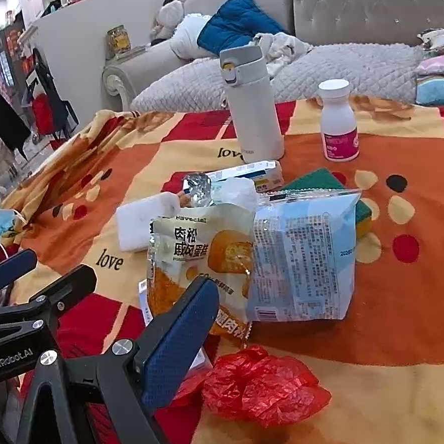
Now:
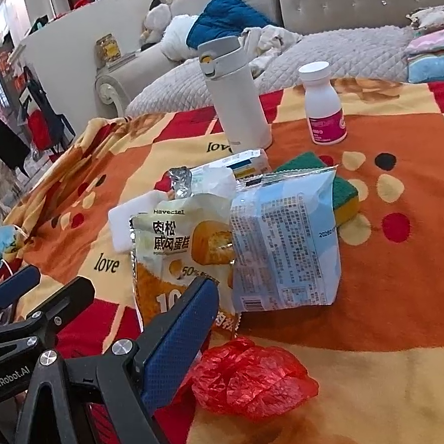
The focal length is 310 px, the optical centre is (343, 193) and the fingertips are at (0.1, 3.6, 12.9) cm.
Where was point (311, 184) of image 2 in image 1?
[337, 205]
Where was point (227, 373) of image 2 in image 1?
[242, 381]
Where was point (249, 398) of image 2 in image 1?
[265, 406]
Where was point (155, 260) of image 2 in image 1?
[174, 266]
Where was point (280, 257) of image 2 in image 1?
[299, 271]
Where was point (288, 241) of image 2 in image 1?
[309, 257]
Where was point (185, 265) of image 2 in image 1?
[201, 272]
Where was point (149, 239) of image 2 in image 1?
[169, 244]
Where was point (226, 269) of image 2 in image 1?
[241, 278]
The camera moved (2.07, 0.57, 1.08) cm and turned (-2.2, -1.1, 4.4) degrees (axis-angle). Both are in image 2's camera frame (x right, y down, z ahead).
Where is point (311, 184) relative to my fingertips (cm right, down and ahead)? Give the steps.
Same point in image 1: (337, 205)
Lens distortion: small
Corrected for the turn = (337, 205) rotated by (2.2, 1.1, -4.4) degrees = (343, 193)
Shift in x = 343 - 311 = 32 px
Pixels from centre = 343 - 343 = 0 px
Depth = (focal length * move right - pixels from centre * move ahead) / shift = (310 * 2.07 - 0 * 1.08) / 32 = (641.7 - 0) / 32 = 641.7 / 32 = 20.1 cm
Right of the camera = (x - centre x) * depth / focal length = (311 - 343) * 20.1 / 310 = -2.1 cm
Down from the camera = (y - centre y) * depth / focal length = (184 - 193) * 20.1 / 310 = -0.6 cm
Offset = (right, down, depth) - fingertips = (-2.1, -0.6, 20.1) - (0.1, 3.6, 12.9) = (-2.2, -4.2, 7.2) cm
Between the fingers? no
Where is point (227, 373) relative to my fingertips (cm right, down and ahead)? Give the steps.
Same point in image 1: (242, 381)
Lens distortion: too large to triangulate
Estimated depth ~ 16.0 cm
Right of the camera ~ -7.3 cm
Down from the camera ~ 11.3 cm
Offset = (right, down, depth) - fingertips = (-7.3, 11.3, 16.0) - (0.1, 3.6, 12.9) = (-7.4, 7.7, 3.1) cm
Between the fingers? no
